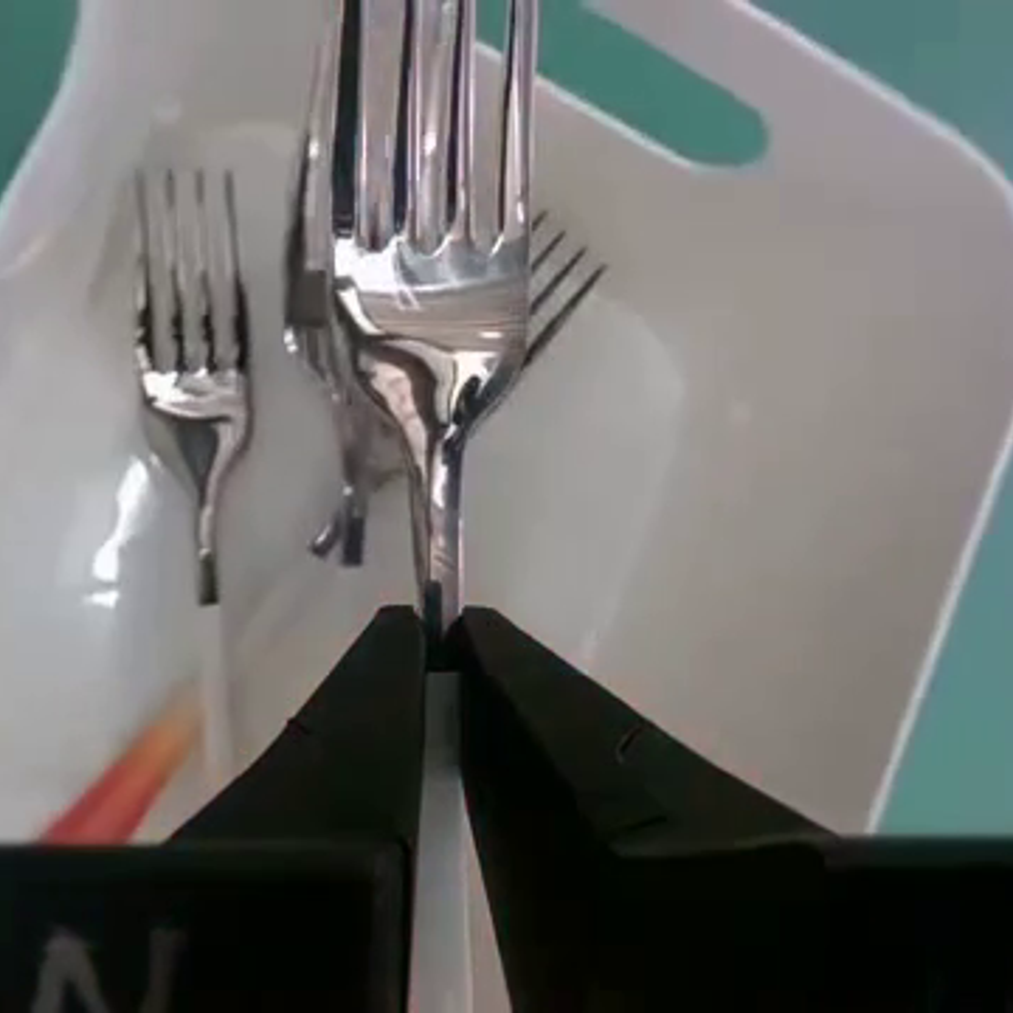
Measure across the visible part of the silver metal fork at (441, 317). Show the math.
True span ~ 2.2 cm
Edge pixels: (337, 315), (528, 320)
Apparent span = sqrt((528 - 337)**2 + (320 - 315)**2) = 191 px
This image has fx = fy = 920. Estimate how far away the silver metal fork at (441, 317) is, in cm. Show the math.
Distance = focal length * true span / apparent span = 920 * 2.2 / 191 = 10.6 cm
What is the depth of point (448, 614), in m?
0.104
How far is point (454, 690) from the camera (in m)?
0.100
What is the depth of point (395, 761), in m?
0.069
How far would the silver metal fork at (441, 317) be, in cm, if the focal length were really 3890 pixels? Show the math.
Distance = focal length * true span / apparent span = 3890 * 2.2 / 191 = 44.8 cm
